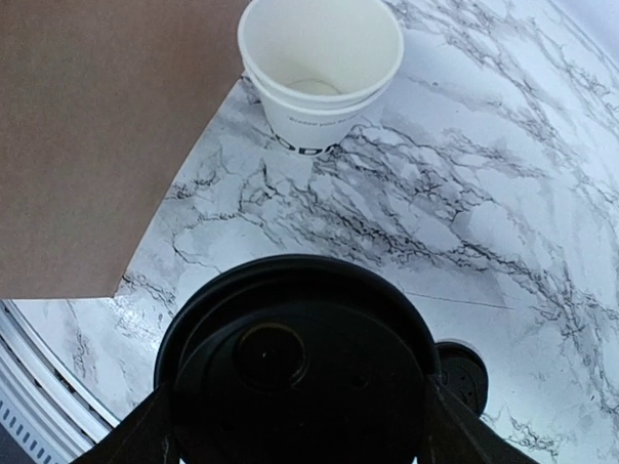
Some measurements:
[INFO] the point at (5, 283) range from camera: 13.2 centimeters
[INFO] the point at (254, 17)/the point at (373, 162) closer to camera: the point at (254, 17)
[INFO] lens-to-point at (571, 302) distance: 28.8 centimeters
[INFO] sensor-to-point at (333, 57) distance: 24.1 centimeters
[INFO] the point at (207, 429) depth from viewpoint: 8.6 centimeters
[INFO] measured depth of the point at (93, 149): 16.3 centimeters
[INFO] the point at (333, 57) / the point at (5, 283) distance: 25.7 centimeters
